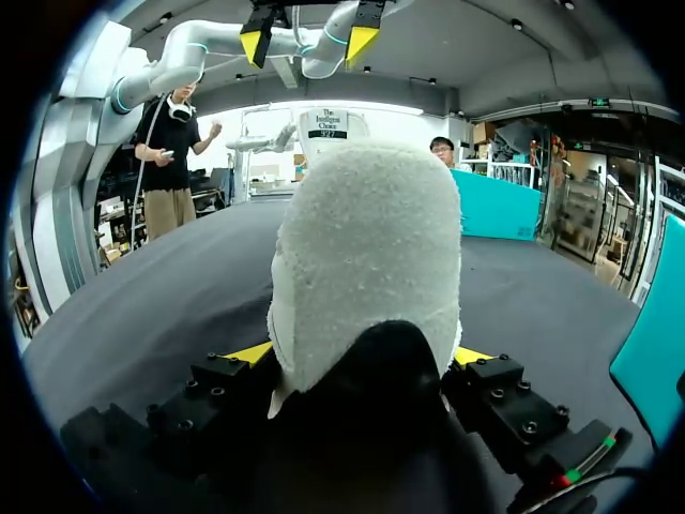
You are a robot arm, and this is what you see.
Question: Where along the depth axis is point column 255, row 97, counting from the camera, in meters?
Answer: Point column 255, row 97 sits about 3.553 meters away.

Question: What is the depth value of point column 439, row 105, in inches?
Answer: Approximately 157.4 inches.

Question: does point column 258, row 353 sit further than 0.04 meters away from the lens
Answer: yes

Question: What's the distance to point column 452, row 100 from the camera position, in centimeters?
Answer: 388.9 centimeters from the camera.

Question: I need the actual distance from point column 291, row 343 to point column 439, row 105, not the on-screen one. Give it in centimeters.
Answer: My estimate is 567.6 centimeters.

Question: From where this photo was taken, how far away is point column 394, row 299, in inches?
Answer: Maybe 2.6 inches.

